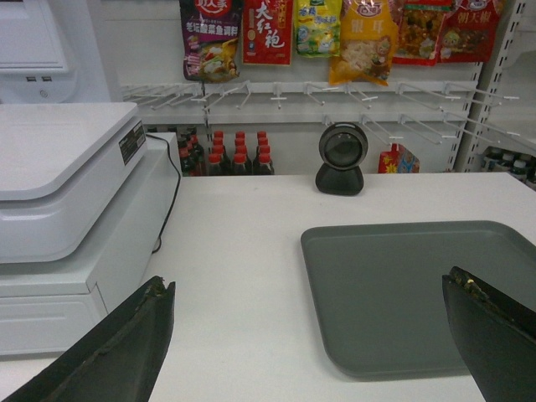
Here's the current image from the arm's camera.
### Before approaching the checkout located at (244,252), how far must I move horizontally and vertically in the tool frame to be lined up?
5.4 centimeters to the left, then 24.7 centimeters down

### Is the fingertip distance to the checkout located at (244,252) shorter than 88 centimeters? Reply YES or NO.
YES

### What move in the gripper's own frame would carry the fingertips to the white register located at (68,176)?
19.2 centimeters to the left, then 5.9 centimeters down, then 20.0 centimeters forward

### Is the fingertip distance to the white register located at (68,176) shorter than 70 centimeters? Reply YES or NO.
YES

